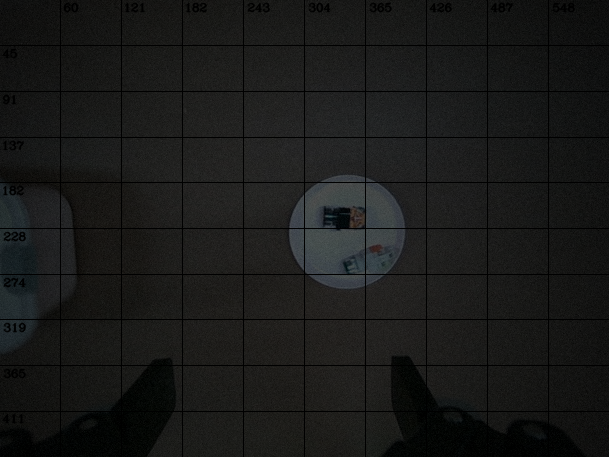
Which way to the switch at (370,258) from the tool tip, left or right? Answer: Right
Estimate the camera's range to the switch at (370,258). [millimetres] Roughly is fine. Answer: 583 millimetres
